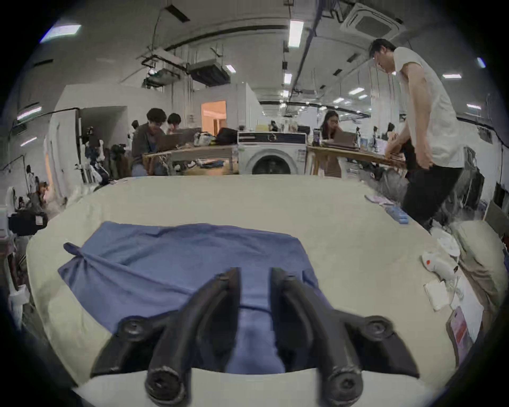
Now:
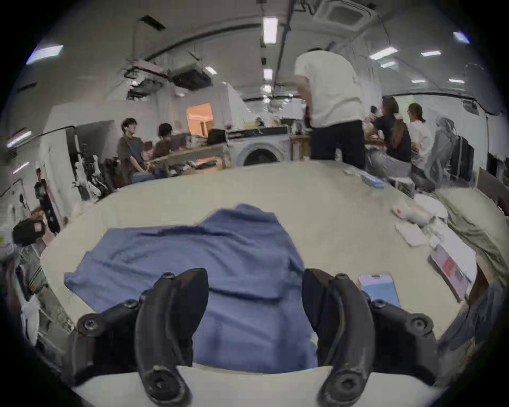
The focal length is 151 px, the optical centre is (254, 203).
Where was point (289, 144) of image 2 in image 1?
[304, 154]
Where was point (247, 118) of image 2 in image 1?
[261, 121]
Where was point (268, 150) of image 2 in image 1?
[280, 158]
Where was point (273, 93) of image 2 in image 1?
[291, 99]
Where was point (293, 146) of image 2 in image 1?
[308, 157]
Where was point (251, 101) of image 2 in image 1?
[267, 104]
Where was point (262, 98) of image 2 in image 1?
[278, 103]
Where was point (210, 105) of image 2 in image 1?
[225, 104]
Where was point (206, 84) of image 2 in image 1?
[224, 81]
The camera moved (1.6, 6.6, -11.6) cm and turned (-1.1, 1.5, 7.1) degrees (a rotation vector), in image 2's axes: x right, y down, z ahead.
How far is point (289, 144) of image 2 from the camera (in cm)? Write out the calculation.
Match in image 1: (304, 154)
Lens distortion: small
Corrected for the turn = (304, 154) rotated by (1.1, -1.5, -7.1) degrees = (293, 146)
Shift in x = 293 - 289 = 4 px, too small to triangulate
Depth by eye ≈ 132.8 cm
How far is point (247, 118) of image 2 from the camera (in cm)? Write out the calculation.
Match in image 1: (261, 121)
Lens distortion: too large to triangulate
Depth by eye ≈ 705.7 cm
